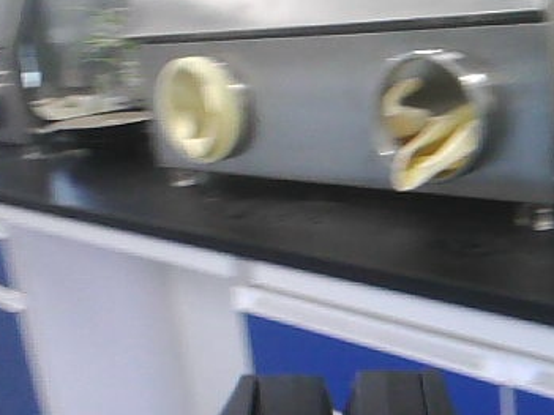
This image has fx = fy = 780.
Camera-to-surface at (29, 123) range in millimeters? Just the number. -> 1650
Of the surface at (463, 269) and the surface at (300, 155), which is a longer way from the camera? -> surface at (300, 155)
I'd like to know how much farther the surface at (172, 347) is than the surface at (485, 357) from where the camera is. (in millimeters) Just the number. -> 1034
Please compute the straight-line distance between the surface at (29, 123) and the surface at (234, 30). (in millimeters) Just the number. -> 761
